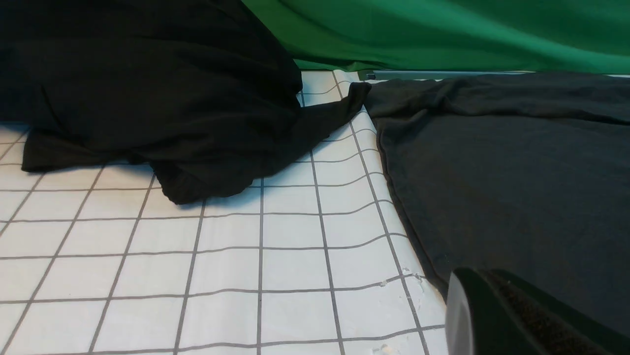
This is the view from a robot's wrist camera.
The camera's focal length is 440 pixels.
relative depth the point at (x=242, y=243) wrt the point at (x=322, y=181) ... -70 mm
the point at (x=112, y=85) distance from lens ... 353 mm
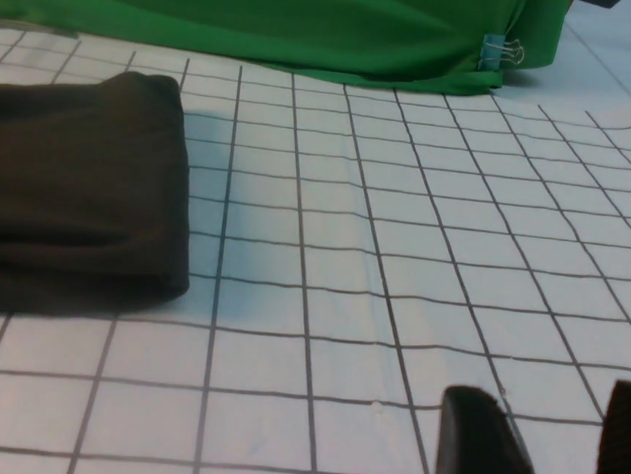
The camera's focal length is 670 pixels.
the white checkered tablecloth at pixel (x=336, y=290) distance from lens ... 374 mm
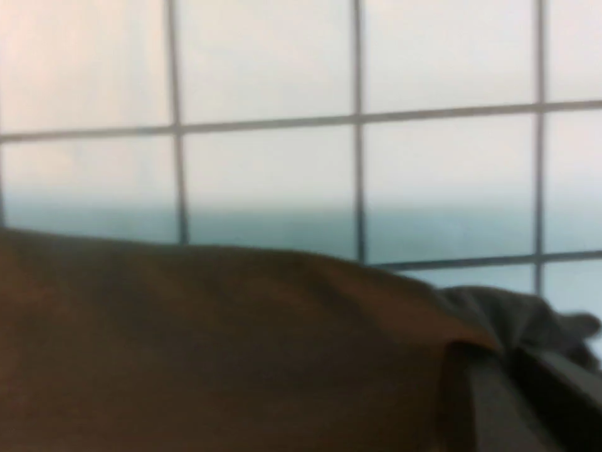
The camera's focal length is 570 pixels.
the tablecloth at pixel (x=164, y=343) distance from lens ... 152 mm
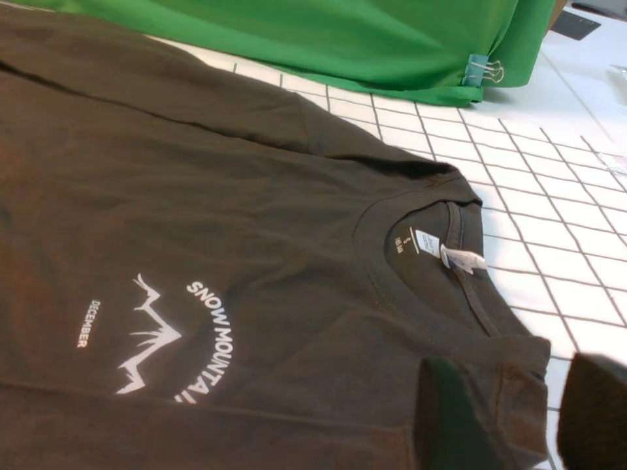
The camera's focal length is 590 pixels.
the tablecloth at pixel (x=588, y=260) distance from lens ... 464 mm
